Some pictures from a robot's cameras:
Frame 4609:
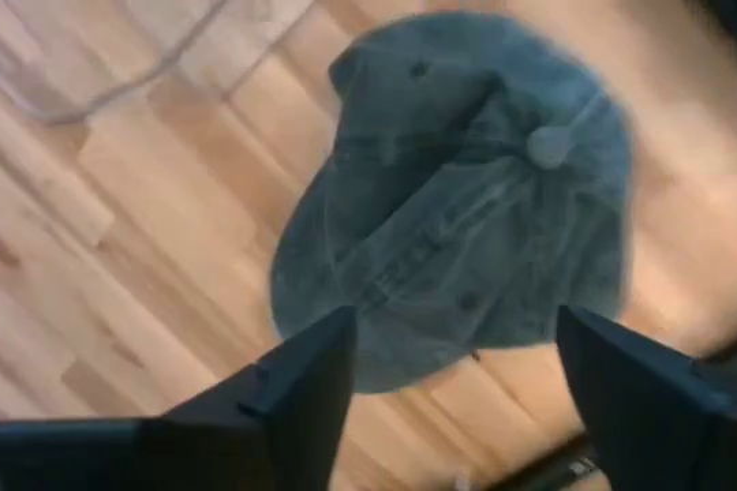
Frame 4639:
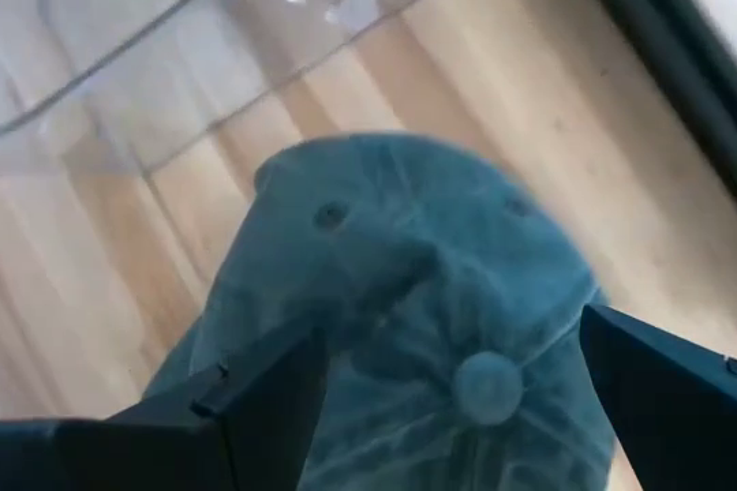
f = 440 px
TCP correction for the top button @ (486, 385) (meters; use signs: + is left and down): (-0.005, +0.016)
